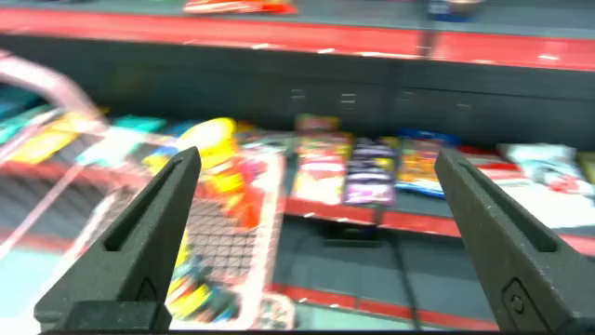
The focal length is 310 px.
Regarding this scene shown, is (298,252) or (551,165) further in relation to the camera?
(298,252)

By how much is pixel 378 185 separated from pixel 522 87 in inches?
17.49

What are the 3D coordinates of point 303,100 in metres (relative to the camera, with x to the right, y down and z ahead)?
(0.017, -0.214, 0.915)

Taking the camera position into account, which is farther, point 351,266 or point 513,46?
point 351,266

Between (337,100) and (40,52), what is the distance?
969 millimetres

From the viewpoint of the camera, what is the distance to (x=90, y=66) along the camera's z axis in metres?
0.981

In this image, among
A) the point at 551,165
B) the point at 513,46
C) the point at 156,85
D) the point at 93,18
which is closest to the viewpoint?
the point at 513,46

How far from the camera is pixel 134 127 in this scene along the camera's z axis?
0.945 metres

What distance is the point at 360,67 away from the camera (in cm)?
81.0

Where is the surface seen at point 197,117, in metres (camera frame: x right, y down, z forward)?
(-0.341, -0.183, 1.036)

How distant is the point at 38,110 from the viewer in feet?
3.326

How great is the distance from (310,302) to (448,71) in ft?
2.772

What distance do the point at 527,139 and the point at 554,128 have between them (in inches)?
2.52

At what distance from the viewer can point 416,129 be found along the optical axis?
35.64 inches

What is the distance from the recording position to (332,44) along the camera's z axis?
0.473m

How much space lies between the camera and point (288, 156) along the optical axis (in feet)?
2.808

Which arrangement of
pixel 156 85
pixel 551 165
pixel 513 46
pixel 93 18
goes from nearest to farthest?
pixel 513 46, pixel 93 18, pixel 551 165, pixel 156 85

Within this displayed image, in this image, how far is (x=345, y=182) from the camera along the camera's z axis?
2.558 ft

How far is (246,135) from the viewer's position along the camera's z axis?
93.0 centimetres

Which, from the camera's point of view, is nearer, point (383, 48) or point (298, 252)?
point (383, 48)

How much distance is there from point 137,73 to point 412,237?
1.099 meters

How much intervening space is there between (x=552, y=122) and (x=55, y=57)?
4.932 feet

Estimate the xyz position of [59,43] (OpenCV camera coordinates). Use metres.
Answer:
(-0.734, -0.394, 0.931)
